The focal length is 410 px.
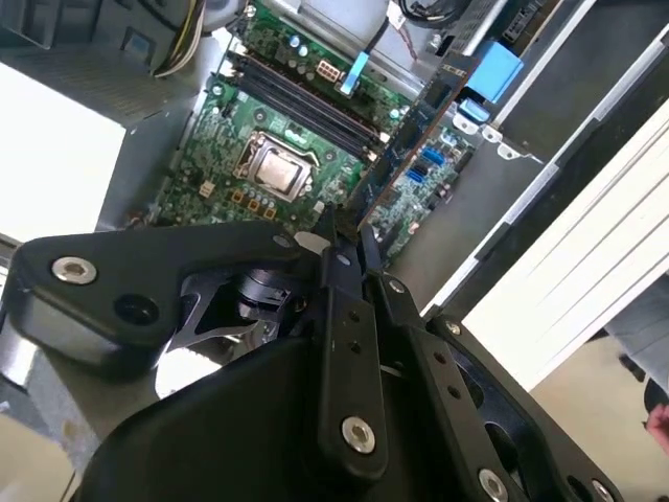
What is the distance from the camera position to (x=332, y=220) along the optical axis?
149 millimetres

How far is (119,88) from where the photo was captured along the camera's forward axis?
30.0cm

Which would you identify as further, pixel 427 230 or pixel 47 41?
pixel 427 230

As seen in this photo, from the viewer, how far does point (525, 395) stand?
0.098 m

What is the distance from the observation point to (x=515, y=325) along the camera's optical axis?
524mm

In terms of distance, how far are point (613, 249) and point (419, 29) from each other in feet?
1.084

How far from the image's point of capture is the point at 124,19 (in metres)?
0.359

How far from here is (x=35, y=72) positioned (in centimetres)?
24.8

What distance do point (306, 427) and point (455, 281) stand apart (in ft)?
0.807

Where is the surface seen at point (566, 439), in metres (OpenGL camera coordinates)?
(0.050, -0.041, -0.088)

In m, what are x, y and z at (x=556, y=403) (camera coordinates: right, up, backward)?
(0.961, -0.659, -1.764)

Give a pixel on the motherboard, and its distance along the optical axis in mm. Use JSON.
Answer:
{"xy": [209, 146], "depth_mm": 402}

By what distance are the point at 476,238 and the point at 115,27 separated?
1.167ft

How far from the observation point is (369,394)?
0.235 ft

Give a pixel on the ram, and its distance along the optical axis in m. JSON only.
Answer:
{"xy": [413, 131], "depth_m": 0.148}

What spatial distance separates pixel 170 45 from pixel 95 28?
72mm

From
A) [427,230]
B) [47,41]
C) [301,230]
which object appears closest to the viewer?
[47,41]

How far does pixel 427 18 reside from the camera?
30.0 centimetres

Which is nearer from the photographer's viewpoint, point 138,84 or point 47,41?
point 47,41
